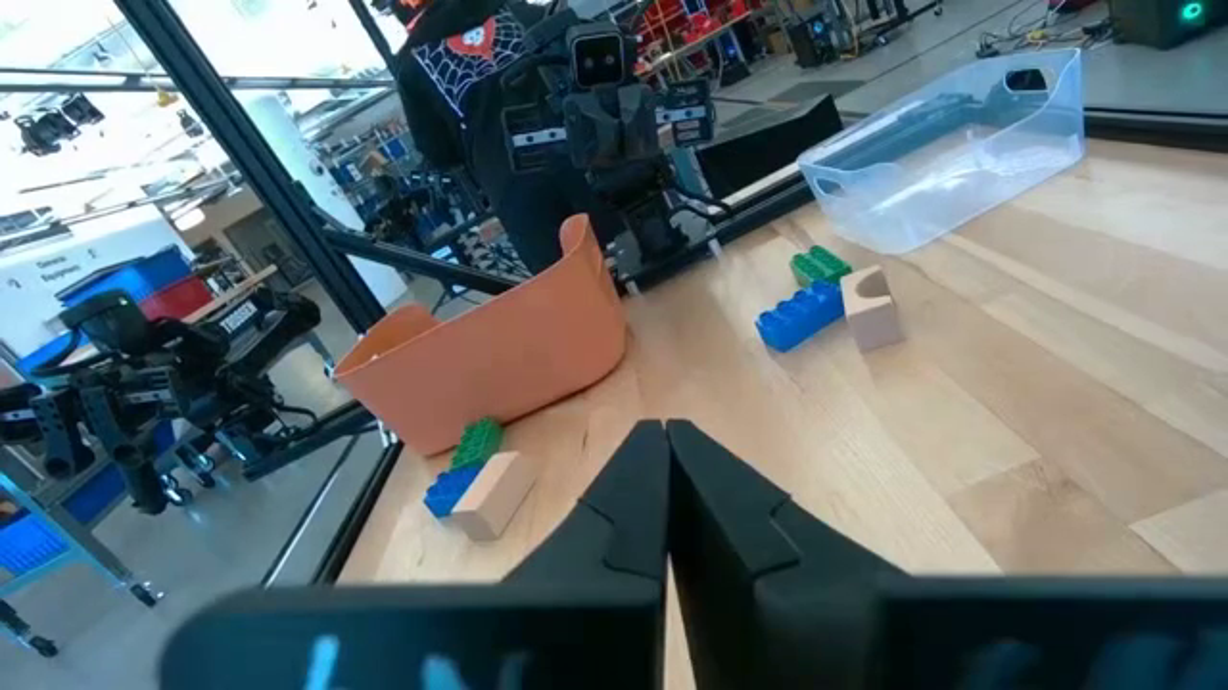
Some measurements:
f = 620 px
The pale tan wooden block at pixel (484, 510): how wide, in centimeters? No need to be exact. -> 4 centimetres
When you look at this photo, can you tell me which of the two, the pale tan wooden block at pixel (484, 510) or the green block at pixel (484, 432), is positioned farther away from the camera that took it? -> the green block
What's the end-to-end length of the pale tan wooden block at pixel (484, 510), in centimeters? No need to be exact. -> 7 centimetres
Based on this photo, what's the distance between the blue block at pixel (799, 317) and the pale tan wooden block at pixel (484, 510), in centimeters? No need to be exact. -> 26 centimetres
Depth reading at the blue block at pixel (799, 317), in centimeters? No need to be exact. -> 45 centimetres
